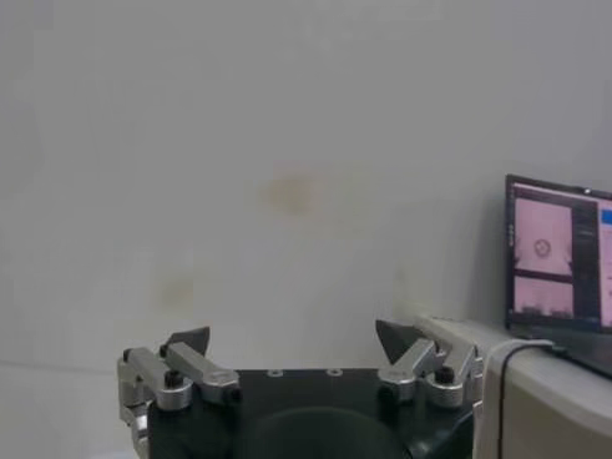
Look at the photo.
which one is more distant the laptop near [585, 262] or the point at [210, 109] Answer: The more distant is the laptop near [585, 262].
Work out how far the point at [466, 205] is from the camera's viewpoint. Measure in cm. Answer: It's about 73.5 cm away.
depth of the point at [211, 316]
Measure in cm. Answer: Somewhere near 64.3 cm.
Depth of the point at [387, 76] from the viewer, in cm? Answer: It's 68.6 cm away.
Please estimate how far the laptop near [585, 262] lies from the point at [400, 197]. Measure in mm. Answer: Somewhere around 335 mm.
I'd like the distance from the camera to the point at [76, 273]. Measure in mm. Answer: That's 593 mm.
